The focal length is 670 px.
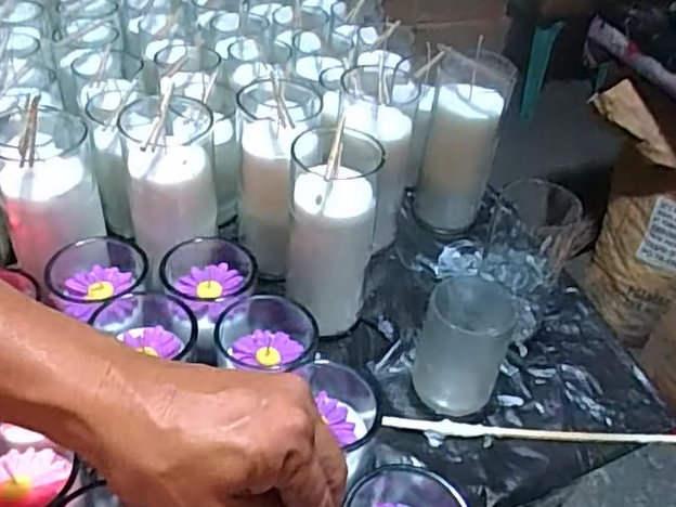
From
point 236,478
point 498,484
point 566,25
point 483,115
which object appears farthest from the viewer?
point 566,25

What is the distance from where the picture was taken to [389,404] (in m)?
0.55

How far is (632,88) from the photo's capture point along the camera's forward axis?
1.43m

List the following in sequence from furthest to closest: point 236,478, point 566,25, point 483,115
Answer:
1. point 566,25
2. point 483,115
3. point 236,478

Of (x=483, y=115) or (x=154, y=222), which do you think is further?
(x=483, y=115)

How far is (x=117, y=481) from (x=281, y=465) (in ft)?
0.23

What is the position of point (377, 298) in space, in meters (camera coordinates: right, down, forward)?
(0.037, 0.042, 0.634)

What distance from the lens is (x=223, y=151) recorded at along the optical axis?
2.110 feet

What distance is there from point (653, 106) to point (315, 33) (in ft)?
2.98

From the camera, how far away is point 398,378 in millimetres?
568

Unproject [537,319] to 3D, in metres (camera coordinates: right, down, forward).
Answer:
(0.188, 0.062, 0.636)

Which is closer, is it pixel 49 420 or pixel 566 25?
pixel 49 420

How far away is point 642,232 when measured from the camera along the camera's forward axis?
1.55 meters

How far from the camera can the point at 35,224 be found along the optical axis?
50.7 centimetres

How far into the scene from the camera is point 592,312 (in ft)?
2.11

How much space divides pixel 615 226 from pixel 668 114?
1.055 ft

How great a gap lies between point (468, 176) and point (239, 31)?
33.0 cm

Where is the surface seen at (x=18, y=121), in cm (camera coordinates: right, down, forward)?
(-27.1, -11.2, 57.3)

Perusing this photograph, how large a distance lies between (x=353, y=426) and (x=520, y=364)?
0.21 metres

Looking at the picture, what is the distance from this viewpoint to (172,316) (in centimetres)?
51.4

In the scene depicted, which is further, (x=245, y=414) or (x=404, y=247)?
(x=404, y=247)

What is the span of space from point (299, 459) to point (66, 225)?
307 mm

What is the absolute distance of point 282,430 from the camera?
286mm
